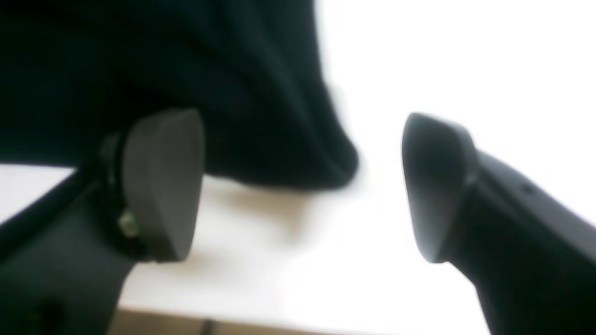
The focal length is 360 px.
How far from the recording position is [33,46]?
11.2 centimetres

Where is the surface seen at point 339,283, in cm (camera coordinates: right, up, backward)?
(1.9, -5.4, -16.8)

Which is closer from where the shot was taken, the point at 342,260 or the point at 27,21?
the point at 27,21

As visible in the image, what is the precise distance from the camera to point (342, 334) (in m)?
0.176

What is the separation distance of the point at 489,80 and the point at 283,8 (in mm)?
83

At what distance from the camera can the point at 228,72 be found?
13.1cm

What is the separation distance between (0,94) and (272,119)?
0.091m

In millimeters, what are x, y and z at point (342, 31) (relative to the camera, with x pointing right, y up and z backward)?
(17, 51, -131)

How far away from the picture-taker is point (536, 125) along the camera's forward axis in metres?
0.143

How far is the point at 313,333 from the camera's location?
0.176 meters

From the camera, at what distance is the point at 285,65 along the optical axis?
0.132 meters

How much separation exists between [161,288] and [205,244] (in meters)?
0.032

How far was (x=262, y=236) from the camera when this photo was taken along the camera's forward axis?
16.2 cm

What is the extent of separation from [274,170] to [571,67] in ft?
0.399

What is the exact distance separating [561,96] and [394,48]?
6.9cm

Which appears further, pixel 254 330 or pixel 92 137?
pixel 254 330

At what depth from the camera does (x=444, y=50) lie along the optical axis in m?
0.134

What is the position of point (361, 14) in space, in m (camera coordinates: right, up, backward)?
(0.023, 0.056, -0.130)

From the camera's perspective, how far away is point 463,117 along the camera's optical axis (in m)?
0.142
